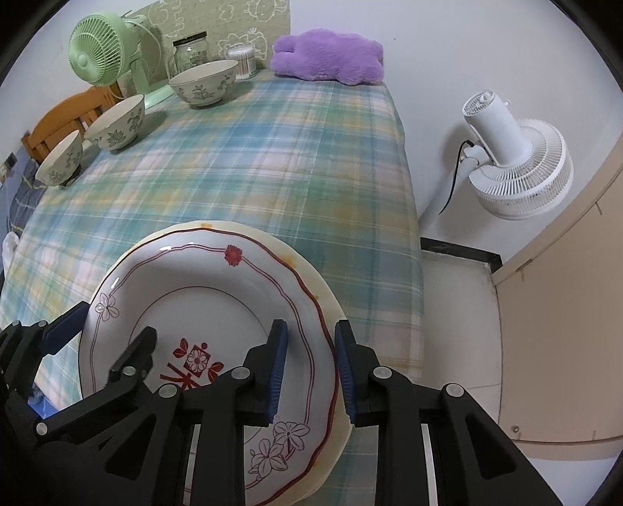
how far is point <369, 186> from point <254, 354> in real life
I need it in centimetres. The distance is about 20.4 centimetres.
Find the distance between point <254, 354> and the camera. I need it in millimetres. Estimated at 91 millimetres.
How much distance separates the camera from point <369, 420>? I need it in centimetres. It's roughly 6.5 centimetres from the lens.
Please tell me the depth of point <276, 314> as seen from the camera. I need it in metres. It's 0.138 metres away.
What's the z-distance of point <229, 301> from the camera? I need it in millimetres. About 155 millimetres.
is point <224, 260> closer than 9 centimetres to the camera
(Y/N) N
